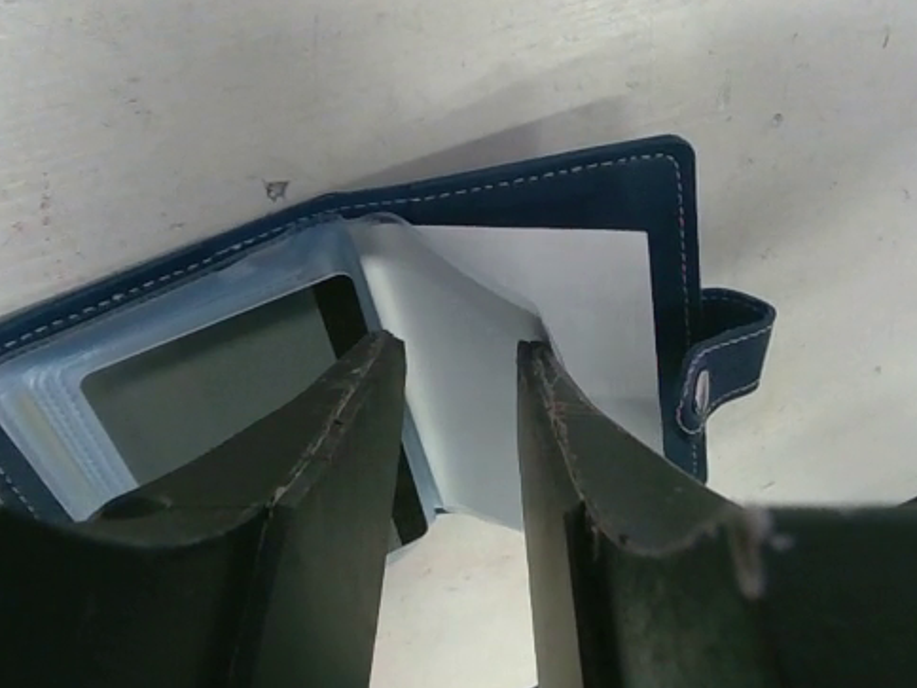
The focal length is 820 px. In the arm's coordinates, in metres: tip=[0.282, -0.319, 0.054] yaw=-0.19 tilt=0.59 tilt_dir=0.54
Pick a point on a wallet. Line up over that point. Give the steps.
Wallet: at (609, 188)
Going straight down, the gripper lands at: (402, 283)
Error right in the picture ≈ 0.044 m
Error up in the picture ≈ 0.017 m
Picture right, in the arm's axes = (cos(yaw), sin(yaw)) = (cos(-0.19), sin(-0.19)) = (0.982, -0.189)
Picture up, in the arm's axes = (-sin(yaw), cos(yaw)) = (0.189, 0.982)
Move = error right × picture right + error up × picture up = 0.044 × (0.982, -0.189) + 0.017 × (0.189, 0.982) = (0.046, 0.008) m
Goal = tip + move = (0.282, -0.319) + (0.046, 0.008) = (0.328, -0.311) m
Length of the move = √(0.046² + 0.008²) = 0.047 m
Already lined up (within 0.02 m)? 0.047 ≥ 0.02, so no
